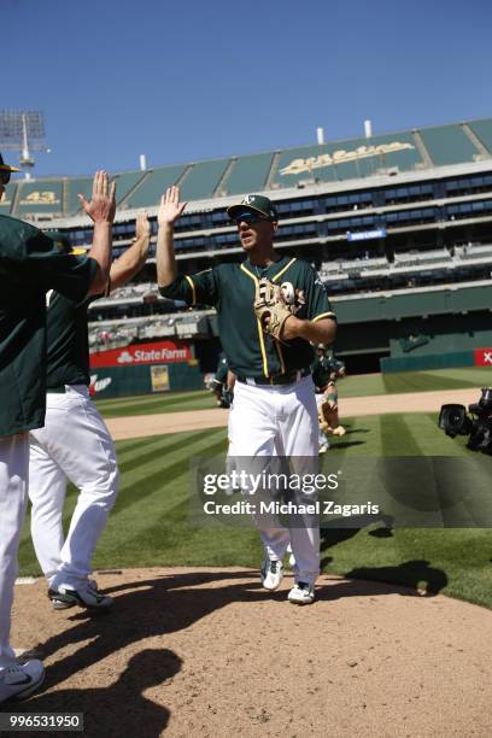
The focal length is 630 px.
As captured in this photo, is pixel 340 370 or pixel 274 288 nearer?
pixel 274 288

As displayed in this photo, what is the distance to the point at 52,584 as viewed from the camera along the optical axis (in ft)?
12.9

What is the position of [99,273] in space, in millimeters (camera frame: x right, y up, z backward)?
(-694, 454, -2971)

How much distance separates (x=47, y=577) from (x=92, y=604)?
46cm

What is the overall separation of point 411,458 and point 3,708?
22.8ft

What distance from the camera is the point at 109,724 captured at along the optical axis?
2.62 m

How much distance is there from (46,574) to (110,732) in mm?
1724

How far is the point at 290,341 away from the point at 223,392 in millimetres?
5759

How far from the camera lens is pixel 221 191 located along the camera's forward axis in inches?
2274

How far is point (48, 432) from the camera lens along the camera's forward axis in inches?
150

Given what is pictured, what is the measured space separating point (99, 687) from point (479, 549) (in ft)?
10.5

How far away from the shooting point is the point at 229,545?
570 cm

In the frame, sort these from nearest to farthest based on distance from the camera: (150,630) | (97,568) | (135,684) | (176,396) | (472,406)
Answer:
(135,684)
(150,630)
(97,568)
(472,406)
(176,396)

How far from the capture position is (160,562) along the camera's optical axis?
526cm

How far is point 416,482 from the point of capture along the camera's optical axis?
24.2 ft

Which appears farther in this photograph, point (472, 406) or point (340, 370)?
point (340, 370)

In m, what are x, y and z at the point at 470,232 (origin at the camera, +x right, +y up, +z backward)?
(19.18, 11.67, -53.50)

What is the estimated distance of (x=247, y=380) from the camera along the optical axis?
407 centimetres

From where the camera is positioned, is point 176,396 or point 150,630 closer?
point 150,630

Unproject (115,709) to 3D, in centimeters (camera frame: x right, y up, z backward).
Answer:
(-57, -148, -273)

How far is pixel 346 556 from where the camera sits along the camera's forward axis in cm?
512

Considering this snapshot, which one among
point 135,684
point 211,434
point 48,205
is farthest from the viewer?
point 48,205

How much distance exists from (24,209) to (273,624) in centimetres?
6309
